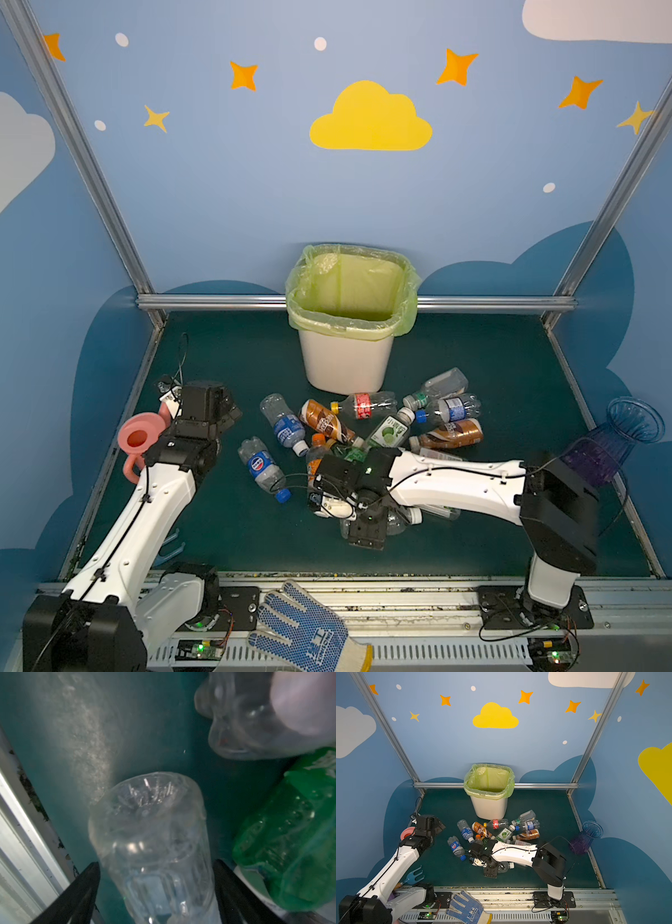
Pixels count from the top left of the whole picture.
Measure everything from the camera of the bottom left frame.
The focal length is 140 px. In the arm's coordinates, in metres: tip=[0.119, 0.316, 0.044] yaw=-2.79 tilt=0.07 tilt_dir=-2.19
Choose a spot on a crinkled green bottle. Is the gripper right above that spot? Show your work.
Crinkled green bottle: pixel (298, 835)
Spot straight below the gripper: (148, 830)
Offset right in the image ≈ 0.086 m
Offset up in the image ≈ 0.026 m (as if seen from straight overhead; perspective puts the point's pixel below the landing spot)
Image right, in the arm's axes = (cos(yaw), sin(yaw)) = (cos(-2.79), sin(-2.79)) = (-0.939, -0.344)
Image up, in the arm's axes = (-sin(yaw), cos(yaw)) = (0.344, -0.939)
Move = offset right · image right + offset up · image up = 0.086 · (-0.939, -0.344) + 0.026 · (0.344, -0.939) = (-0.072, -0.054) m
Target = tip + move = (0.119, 0.316) + (-0.072, -0.054) = (0.047, 0.262) m
Distance to move = √((-0.072)² + (-0.054)²) = 0.090 m
Lined up (within 0.02 m)? 0.090 ≥ 0.02, so no
